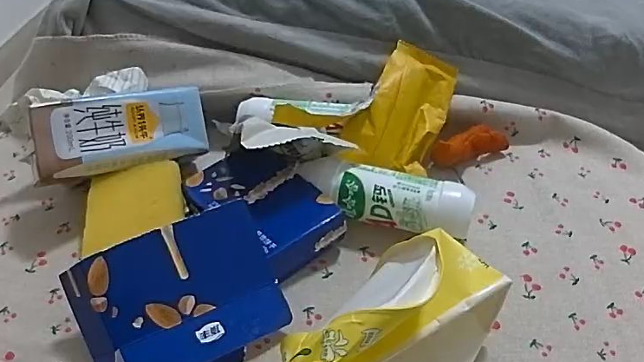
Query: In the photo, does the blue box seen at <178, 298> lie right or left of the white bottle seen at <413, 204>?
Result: Left.
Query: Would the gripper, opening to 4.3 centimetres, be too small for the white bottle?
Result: No.
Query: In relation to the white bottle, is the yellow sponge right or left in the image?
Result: Left.
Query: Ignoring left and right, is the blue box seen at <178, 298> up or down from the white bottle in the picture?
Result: Down.
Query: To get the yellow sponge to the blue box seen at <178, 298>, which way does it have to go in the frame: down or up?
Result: Down.
